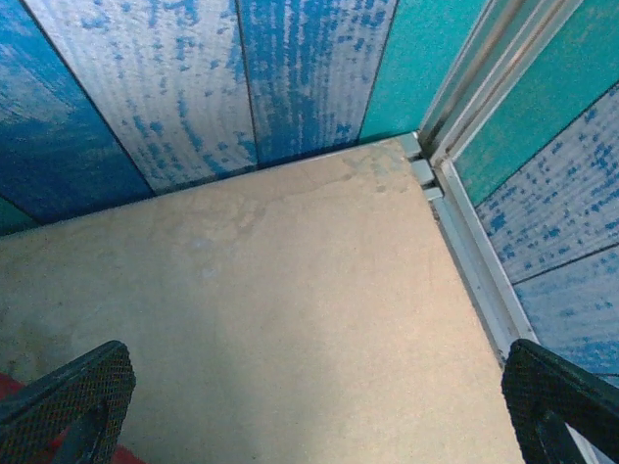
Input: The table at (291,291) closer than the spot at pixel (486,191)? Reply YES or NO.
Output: YES.
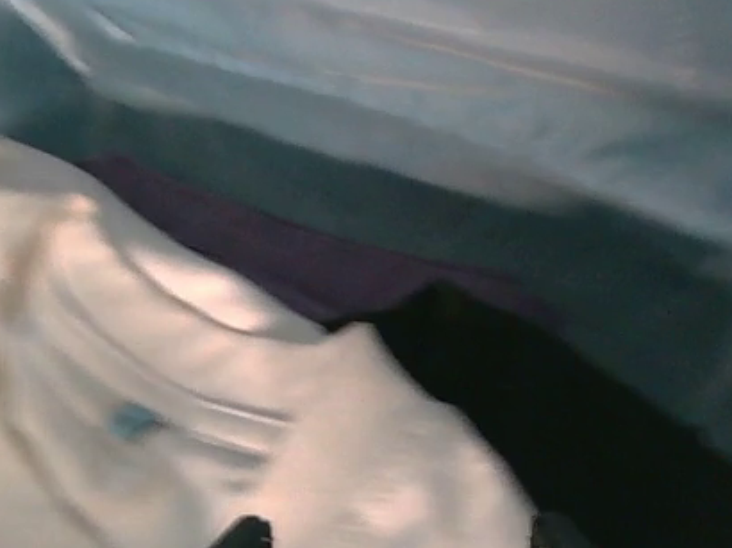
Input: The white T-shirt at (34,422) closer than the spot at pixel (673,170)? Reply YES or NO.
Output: NO.
